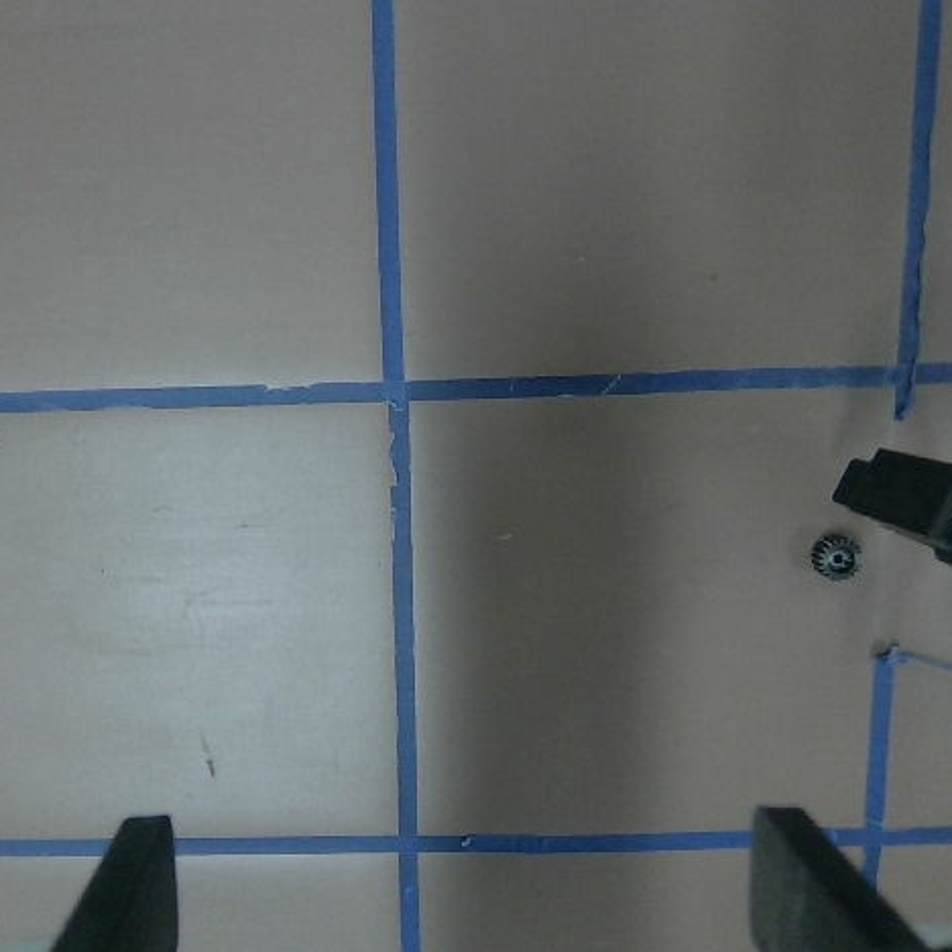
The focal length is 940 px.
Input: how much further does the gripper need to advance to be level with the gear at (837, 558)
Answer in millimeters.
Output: It's 303 millimeters.
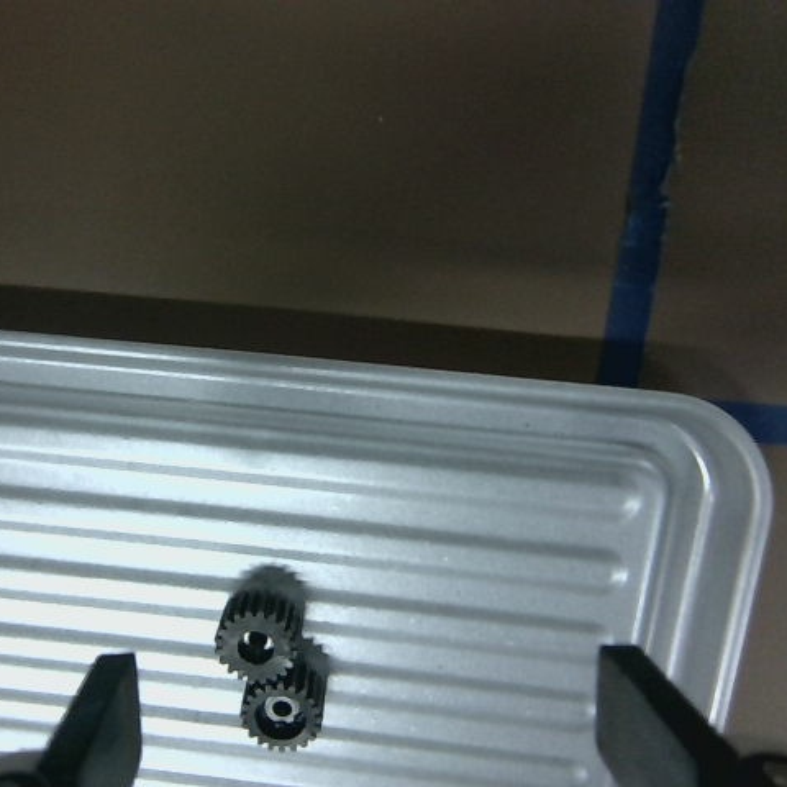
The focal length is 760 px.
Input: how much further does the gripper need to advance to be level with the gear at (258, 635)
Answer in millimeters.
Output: It's 39 millimeters.
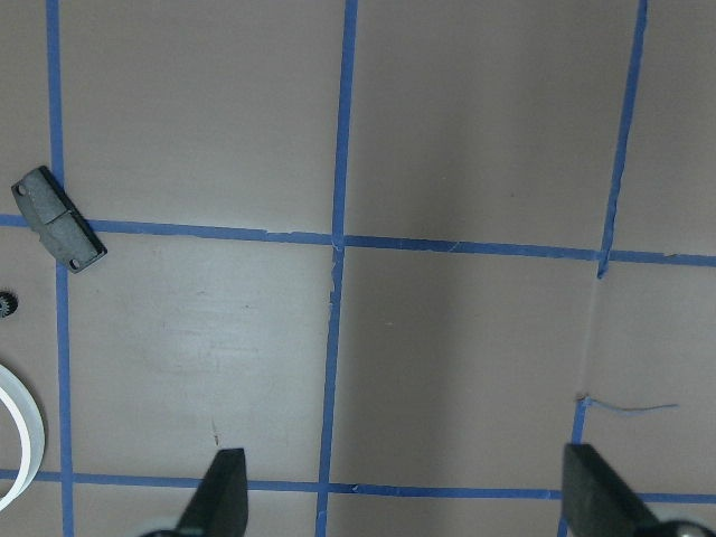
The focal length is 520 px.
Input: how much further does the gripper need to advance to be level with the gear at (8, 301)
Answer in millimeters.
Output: It's 290 millimeters.
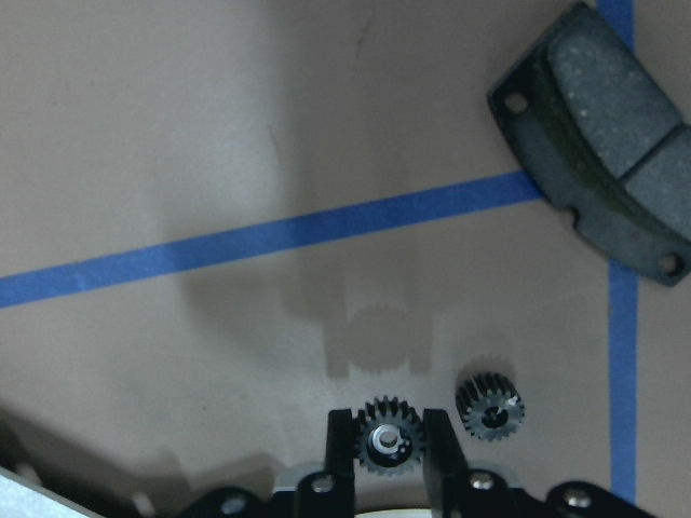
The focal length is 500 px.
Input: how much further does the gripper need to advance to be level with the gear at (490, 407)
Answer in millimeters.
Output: It's 13 millimeters.
